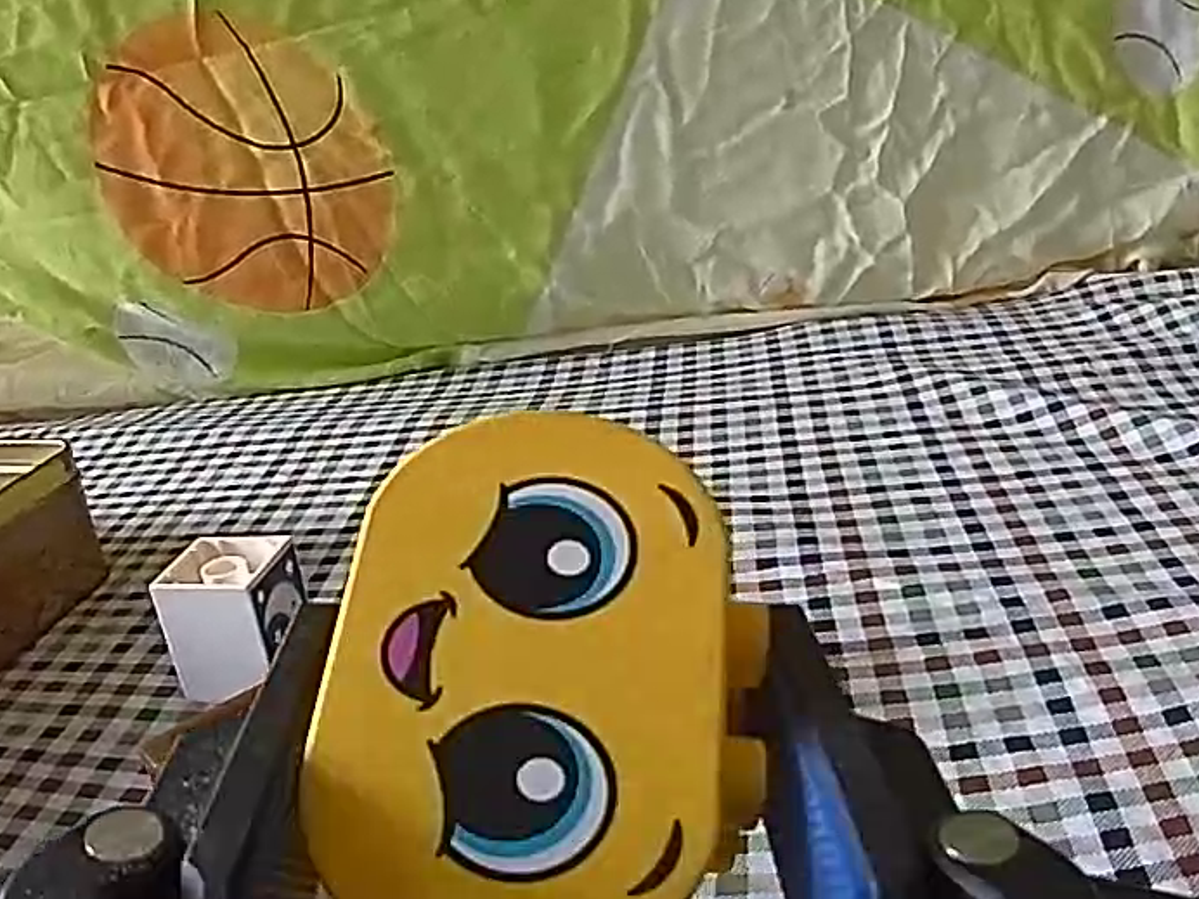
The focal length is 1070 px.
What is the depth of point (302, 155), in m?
0.507
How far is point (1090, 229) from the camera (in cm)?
50.6
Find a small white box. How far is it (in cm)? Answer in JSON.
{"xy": [227, 598], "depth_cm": 26.5}
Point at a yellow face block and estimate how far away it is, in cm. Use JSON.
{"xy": [525, 778], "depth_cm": 8.8}
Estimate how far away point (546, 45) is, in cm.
49.2
